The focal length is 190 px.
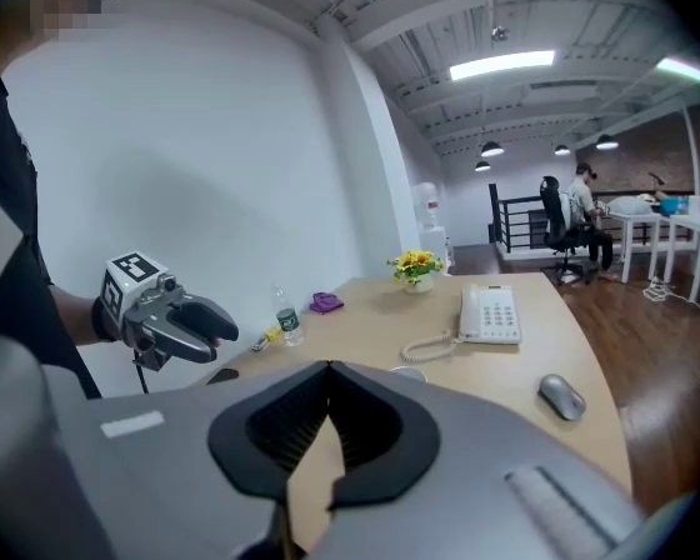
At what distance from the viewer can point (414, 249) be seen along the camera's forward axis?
1511mm

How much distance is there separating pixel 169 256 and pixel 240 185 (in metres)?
0.38

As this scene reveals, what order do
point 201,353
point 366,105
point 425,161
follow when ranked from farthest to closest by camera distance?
point 425,161, point 366,105, point 201,353

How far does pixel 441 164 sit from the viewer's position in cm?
473.0

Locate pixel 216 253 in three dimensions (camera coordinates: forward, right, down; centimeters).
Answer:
(55.9, -46.0, -9.1)

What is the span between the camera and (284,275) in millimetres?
801

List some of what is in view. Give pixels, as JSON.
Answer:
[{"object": "cup", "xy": [410, 374]}]

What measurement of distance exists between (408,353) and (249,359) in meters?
0.52

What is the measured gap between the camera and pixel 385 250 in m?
1.33

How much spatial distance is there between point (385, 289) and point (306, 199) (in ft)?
2.00

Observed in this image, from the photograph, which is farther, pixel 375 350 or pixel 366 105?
pixel 366 105

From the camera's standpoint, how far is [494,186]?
316.5cm

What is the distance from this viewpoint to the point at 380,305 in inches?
30.38

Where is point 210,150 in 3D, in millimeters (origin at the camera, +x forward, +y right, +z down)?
(501, -506, -480)

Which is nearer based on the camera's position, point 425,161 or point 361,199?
point 361,199

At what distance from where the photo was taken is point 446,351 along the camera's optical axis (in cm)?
43.1

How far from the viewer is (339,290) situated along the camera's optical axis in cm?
105.7

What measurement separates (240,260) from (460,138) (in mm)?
6260
